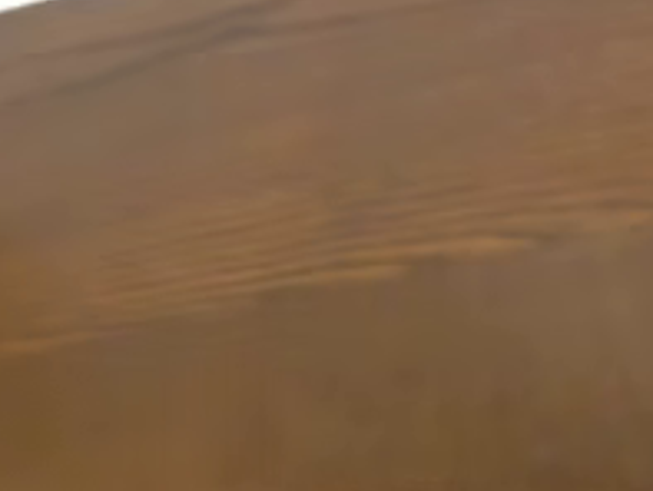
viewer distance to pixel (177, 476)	47.4 centimeters
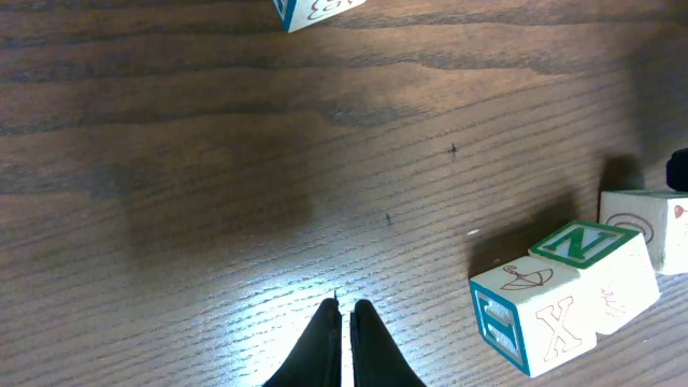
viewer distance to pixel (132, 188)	11.2 centimeters
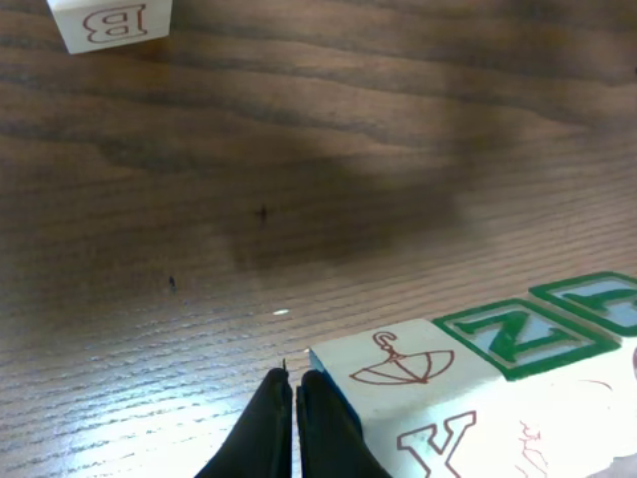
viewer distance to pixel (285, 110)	15.1 centimeters
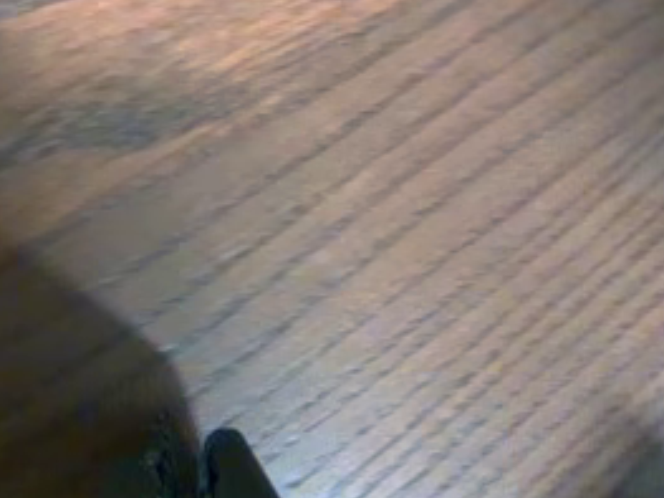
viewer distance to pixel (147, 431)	9.8 centimeters
